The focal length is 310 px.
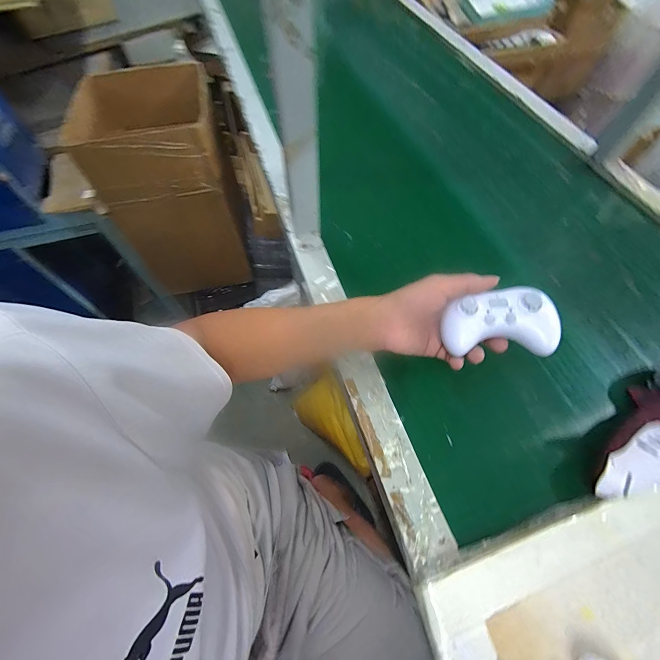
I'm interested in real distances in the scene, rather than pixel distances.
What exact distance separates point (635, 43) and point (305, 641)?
8.327ft

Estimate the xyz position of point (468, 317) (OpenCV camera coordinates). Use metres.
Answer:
(0.150, -0.014, 0.337)

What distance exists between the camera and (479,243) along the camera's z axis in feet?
1.783

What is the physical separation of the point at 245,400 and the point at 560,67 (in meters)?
2.315

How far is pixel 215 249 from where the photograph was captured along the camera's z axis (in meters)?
0.923

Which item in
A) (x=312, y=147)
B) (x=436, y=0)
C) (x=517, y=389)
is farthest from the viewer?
(x=436, y=0)

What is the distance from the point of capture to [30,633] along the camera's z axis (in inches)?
4.99

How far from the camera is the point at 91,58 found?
3.519ft

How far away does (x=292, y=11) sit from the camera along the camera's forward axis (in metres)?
0.292

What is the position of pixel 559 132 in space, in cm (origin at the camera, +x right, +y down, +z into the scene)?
(51.4, -44.3, 69.9)

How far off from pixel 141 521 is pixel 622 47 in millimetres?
2512

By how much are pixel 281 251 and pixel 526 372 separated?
747 mm

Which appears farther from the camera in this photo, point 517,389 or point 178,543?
point 517,389

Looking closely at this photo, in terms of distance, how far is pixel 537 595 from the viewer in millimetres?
302

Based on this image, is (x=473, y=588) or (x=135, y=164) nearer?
(x=473, y=588)

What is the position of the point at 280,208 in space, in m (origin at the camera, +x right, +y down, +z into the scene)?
(-0.091, -0.225, 0.578)

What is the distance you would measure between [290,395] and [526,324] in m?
0.929

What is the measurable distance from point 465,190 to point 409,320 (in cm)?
37.9

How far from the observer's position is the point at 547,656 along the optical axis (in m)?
0.279

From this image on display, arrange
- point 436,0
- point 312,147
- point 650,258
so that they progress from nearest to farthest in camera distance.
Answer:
point 312,147 → point 650,258 → point 436,0

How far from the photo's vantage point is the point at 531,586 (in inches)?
11.97

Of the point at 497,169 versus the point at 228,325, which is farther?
the point at 497,169

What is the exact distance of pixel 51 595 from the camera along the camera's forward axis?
5.28 inches
